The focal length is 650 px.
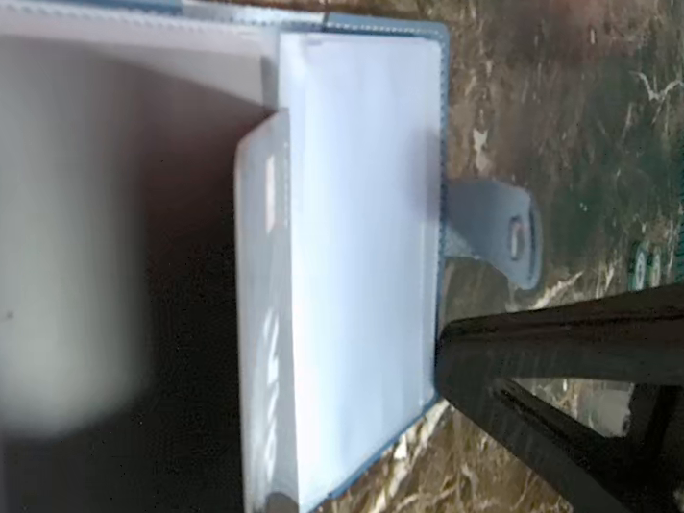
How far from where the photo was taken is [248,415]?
0.357 feet

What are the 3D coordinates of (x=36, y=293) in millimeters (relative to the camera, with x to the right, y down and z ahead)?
(-40, 5, 81)

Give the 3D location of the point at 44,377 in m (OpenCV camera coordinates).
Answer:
(-0.040, 0.015, 0.084)

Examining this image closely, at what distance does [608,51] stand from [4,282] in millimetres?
352

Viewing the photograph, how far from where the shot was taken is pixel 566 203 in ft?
1.031

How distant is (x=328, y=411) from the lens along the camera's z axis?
0.492 ft

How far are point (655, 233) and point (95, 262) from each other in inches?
19.65

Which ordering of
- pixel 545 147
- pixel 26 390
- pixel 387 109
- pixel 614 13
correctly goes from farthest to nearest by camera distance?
pixel 614 13
pixel 545 147
pixel 387 109
pixel 26 390

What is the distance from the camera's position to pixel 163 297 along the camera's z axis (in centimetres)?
10.0

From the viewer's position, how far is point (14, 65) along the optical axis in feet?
0.237

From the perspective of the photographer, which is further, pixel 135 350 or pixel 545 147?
pixel 545 147

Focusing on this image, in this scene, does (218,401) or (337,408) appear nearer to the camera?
(218,401)

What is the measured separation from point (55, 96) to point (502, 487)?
0.239m

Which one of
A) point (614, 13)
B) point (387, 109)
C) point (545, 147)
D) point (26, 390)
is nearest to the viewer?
point (26, 390)

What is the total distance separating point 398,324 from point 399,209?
2.8cm

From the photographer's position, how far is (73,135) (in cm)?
8.1

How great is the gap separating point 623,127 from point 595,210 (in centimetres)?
6.9

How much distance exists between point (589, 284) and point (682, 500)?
19.7 cm

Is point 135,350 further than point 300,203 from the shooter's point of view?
No

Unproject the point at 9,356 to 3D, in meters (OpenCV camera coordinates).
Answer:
(-0.043, 0.012, 0.079)

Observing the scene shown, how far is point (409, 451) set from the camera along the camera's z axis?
19.9 cm

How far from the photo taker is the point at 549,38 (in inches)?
10.80

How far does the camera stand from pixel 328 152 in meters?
0.135
